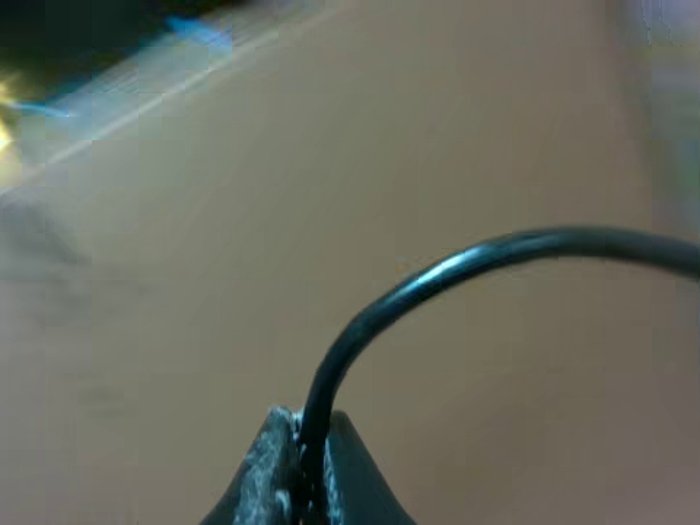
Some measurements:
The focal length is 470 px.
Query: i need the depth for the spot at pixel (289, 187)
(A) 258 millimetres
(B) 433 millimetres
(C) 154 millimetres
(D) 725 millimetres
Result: B
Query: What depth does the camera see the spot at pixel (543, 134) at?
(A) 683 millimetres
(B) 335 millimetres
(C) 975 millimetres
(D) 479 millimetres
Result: D
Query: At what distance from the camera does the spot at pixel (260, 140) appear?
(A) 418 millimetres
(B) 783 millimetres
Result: A
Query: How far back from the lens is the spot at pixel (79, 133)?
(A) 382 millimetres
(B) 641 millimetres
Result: A
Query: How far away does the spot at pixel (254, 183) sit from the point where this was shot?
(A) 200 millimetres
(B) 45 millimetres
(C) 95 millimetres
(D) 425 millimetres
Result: D
